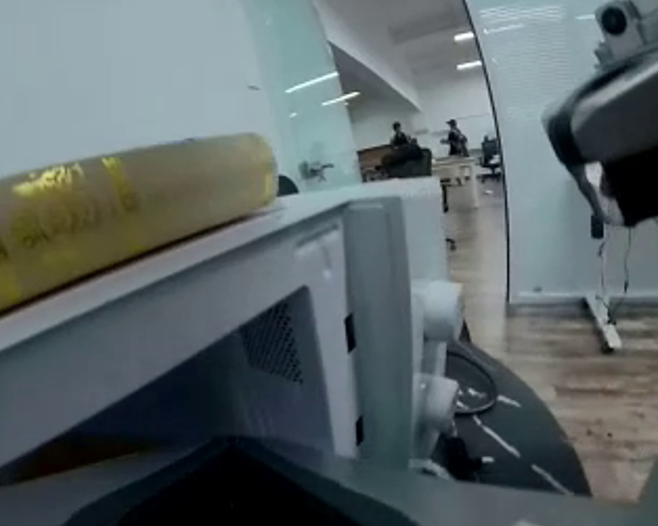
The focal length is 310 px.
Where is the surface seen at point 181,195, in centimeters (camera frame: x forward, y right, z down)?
(11.5, -5.7, -2.8)

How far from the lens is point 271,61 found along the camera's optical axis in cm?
132.0

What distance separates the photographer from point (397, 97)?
433.0cm

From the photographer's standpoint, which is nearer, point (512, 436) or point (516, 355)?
point (512, 436)

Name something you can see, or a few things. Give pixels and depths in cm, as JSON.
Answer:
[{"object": "microwave", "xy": [376, 277], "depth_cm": 17.6}]

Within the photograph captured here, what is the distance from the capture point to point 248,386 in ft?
0.663

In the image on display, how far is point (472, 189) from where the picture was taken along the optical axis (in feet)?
14.756

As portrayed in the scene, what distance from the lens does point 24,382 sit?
4.9 cm

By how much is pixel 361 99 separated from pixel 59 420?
16.333 ft

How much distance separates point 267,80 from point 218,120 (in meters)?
0.441

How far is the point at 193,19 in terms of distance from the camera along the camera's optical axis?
881 mm

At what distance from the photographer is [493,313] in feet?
6.254

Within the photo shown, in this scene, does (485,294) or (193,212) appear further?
(485,294)

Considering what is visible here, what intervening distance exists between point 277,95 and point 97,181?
1455 mm

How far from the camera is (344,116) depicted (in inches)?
78.56

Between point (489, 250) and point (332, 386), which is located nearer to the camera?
point (332, 386)

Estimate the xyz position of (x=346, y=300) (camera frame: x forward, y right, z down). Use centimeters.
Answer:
(17.9, 1.0, 2.1)

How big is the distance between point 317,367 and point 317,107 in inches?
69.25
